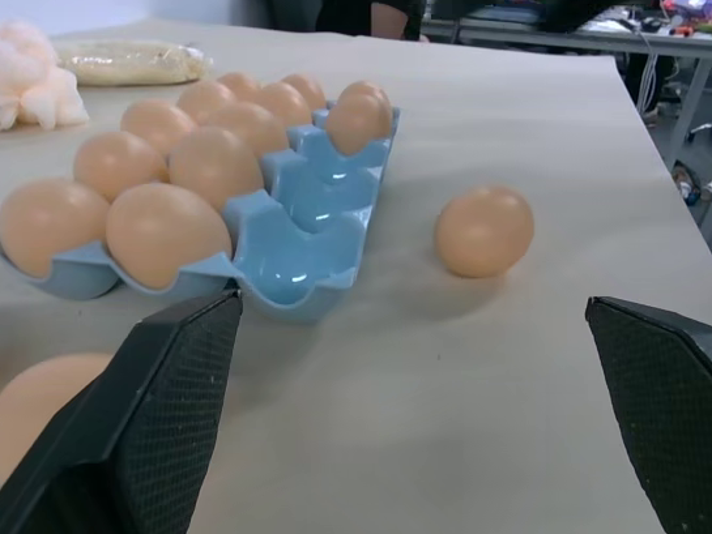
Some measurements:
**Question:** How far into the scene is pixel (28, 73), counting from the camera?
A) 0.086 m B) 0.371 m C) 0.178 m
**Answer:** B

**Question:** How much distance separates the camera from pixel (615, 319)?
A) 0.062 m B) 0.027 m C) 0.092 m D) 0.041 m
**Answer:** C

**Question:** Estimate the camera's range to pixel (201, 69).
A) 0.526 m B) 0.805 m
**Answer:** A

**Question:** I'm trying to figure out if pixel (350, 474) or pixel (406, 175) is closer to the camera. Which?
A) pixel (350, 474) B) pixel (406, 175)
**Answer:** A

**Question:** i need the depth for pixel (442, 223)
A) 0.220 m B) 0.392 m C) 0.699 m
**Answer:** A

**Question:** Kindly provide the distance between pixel (406, 175) and pixel (234, 291).
A) 0.027 m B) 0.119 m C) 0.251 m D) 0.057 m
**Answer:** C

**Question:** Is pixel (234, 291) less than 0.06 m away from where the picture was taken?
A) Yes B) No
**Answer:** B

